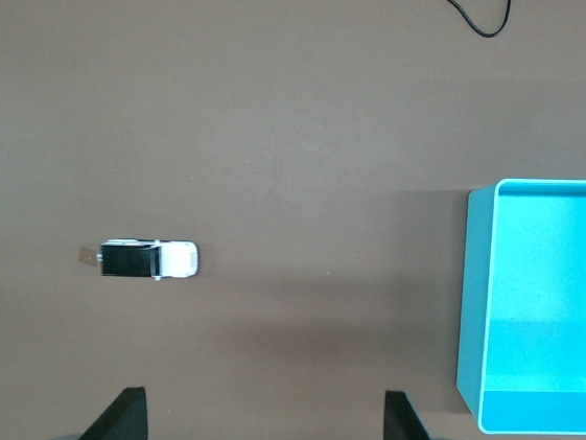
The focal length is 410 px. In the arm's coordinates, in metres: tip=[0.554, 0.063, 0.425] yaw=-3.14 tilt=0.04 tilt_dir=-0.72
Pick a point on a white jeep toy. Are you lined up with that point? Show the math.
White jeep toy: pixel (149, 260)
Spot straight below the gripper: (294, 267)
Gap right in the picture: about -0.182 m
Gap up in the picture: about 0.020 m
Picture right, in the arm's axes = (cos(yaw), sin(yaw)) = (cos(-3.14), sin(-3.14)) = (-1.000, -0.002)
Picture up, in the arm's axes = (-sin(yaw), cos(yaw)) = (0.002, -1.000)
Move = gap right * picture right + gap up * picture up = -0.182 * (-1.000, -0.002) + 0.020 * (0.002, -1.000) = (0.182, -0.020) m
New position = tip + move = (0.554, 0.063) + (0.182, -0.020) = (0.736, 0.043) m
Distance to move = sqrt(0.182^2 + (-0.020)^2) = 0.183 m
Lined up (within 0.02 m)? 0.183 >= 0.02, so no
